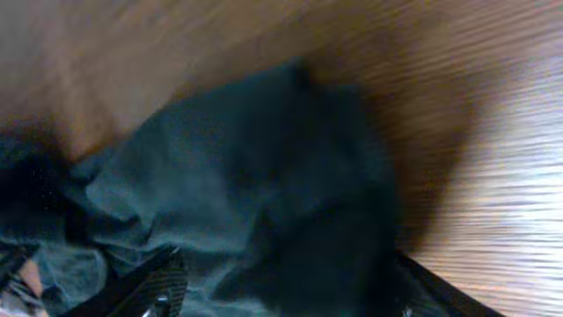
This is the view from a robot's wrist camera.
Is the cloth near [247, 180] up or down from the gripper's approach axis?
up
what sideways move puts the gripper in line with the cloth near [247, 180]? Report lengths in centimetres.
left: 1.1cm
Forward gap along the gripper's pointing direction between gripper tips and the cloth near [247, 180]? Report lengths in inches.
0.5in
